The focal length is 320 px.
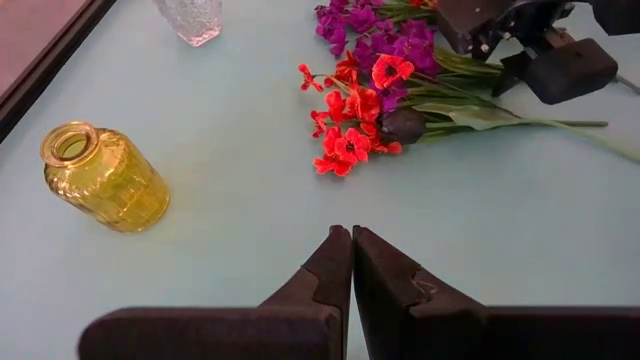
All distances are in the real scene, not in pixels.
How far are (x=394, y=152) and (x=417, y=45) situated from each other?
107mm

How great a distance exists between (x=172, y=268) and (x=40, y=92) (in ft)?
0.87

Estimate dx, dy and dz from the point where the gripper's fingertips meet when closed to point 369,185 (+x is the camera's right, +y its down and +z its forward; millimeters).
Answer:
(35, -17, 203)

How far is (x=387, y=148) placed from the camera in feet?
1.03

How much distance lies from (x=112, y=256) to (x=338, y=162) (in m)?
0.21

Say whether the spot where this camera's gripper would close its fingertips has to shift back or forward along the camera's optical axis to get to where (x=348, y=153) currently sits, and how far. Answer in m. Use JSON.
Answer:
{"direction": "forward", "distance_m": 0.196}

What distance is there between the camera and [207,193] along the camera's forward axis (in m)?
0.30

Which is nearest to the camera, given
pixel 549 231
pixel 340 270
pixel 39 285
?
pixel 340 270

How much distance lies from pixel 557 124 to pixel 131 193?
42.2cm

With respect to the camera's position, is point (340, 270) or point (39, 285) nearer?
point (340, 270)

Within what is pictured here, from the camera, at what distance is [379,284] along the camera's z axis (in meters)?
0.07

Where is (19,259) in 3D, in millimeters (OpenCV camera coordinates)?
(-256, 64, 270)

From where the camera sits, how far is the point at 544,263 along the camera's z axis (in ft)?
0.92

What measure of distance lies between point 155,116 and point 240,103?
91mm

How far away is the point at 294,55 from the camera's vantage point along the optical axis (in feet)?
1.29

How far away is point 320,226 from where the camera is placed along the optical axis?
0.29 metres

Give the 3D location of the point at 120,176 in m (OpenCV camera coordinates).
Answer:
(-0.146, -0.005, 0.232)

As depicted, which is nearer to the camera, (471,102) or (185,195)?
(185,195)

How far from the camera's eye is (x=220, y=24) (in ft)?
1.32

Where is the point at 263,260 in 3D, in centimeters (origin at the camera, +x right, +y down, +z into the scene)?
(-5.1, 6.6, 27.7)

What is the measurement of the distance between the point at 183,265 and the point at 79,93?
0.794ft

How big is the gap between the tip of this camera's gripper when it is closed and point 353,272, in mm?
20

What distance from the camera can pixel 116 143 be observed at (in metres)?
0.23

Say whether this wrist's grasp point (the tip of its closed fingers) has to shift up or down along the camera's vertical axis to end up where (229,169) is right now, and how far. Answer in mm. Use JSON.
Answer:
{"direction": "up", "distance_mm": 32}

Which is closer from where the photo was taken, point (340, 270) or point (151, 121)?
point (340, 270)

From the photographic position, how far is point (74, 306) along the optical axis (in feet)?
0.84

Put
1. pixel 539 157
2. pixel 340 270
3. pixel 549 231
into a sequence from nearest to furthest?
pixel 340 270 → pixel 549 231 → pixel 539 157
